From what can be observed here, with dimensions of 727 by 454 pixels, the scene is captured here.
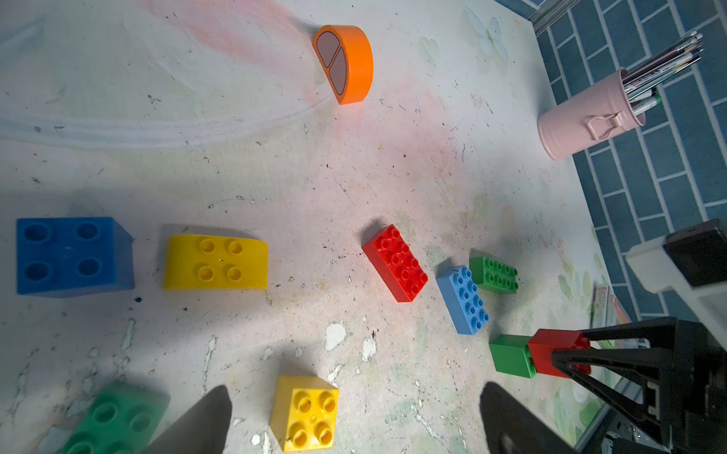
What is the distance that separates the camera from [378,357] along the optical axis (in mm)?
228

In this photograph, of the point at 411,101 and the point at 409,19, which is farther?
the point at 409,19

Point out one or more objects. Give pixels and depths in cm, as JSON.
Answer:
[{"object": "yellow rounded brick", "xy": [216, 261], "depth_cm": 16.3}, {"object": "blue square", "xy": [70, 255], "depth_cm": 11.7}, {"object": "yellow square brick", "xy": [304, 413], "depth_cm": 15.0}]

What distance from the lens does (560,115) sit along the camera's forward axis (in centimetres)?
46.6

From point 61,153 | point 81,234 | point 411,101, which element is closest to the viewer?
point 81,234

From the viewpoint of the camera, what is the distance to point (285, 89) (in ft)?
0.770

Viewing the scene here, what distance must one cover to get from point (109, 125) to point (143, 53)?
59mm

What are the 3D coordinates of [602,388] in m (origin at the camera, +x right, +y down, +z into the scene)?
(0.208, 0.114, 0.213)

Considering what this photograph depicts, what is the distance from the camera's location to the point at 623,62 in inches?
20.65

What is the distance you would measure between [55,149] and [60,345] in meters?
0.106

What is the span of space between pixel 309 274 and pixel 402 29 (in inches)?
13.13

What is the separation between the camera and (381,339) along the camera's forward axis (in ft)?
0.764

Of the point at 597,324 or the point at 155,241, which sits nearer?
the point at 155,241

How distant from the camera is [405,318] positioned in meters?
0.251

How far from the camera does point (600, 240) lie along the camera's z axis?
0.594 meters

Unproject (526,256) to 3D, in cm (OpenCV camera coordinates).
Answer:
(25.7, 1.9, 38.2)

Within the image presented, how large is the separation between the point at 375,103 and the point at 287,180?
5.64 inches

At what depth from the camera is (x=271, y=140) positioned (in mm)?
218
